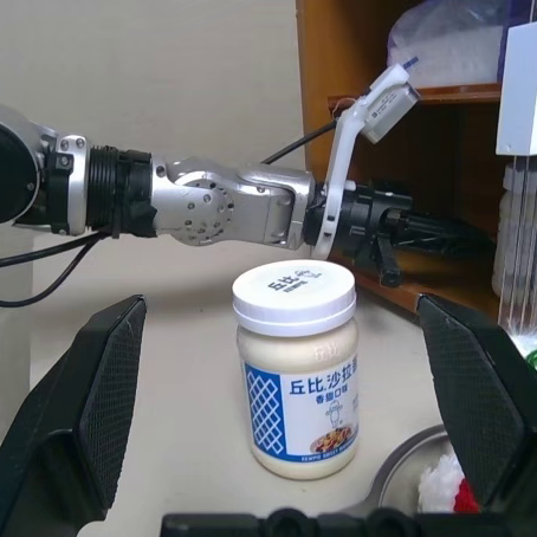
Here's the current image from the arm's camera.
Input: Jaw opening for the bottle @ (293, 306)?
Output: Approx. 2.1 inches.
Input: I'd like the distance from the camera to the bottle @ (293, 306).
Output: Approx. 7.9 inches.
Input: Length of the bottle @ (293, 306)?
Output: Approx. 4.2 inches.
